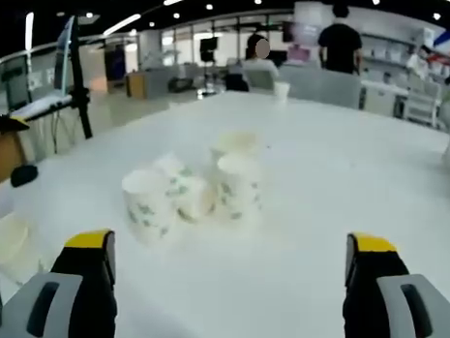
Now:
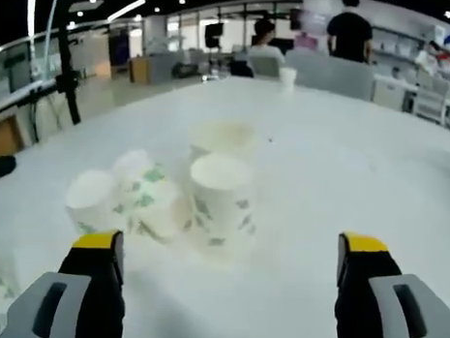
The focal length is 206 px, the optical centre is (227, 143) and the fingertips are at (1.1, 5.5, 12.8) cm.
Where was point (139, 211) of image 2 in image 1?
[178, 199]
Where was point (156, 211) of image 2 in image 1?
[190, 198]
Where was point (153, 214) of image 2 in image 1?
[188, 201]
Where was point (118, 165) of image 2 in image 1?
[155, 165]
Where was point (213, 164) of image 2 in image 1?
[233, 160]
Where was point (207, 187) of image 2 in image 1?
[232, 174]
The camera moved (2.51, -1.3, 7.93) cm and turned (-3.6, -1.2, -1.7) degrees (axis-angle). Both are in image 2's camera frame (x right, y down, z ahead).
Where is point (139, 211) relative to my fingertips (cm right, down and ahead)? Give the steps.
In image 1: (178, 199)
Lens distortion: too large to triangulate
Depth ≈ 18.0 cm
Right of the camera ≈ -8.5 cm
Down from the camera ≈ 6.7 cm
From the fingertips = (right, down, depth) − fingertips = (-8.5, 6.7, 18.0) − (1.1, 5.5, 12.8) = (-9.6, 1.2, 5.2) cm
If I closed now, would that point be between the fingertips? no
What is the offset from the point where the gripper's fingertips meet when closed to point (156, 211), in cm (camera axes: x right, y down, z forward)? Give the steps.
In image 1: (190, 198)
Lens distortion: too large to triangulate
Depth ≈ 19.0 cm
Right of the camera ≈ -7.1 cm
Down from the camera ≈ 6.9 cm
From the fingertips = (right, down, depth) − fingertips = (-7.1, 6.9, 19.0) − (1.1, 5.5, 12.8) = (-8.2, 1.4, 6.2) cm
If I closed now, would that point be between the fingertips? no
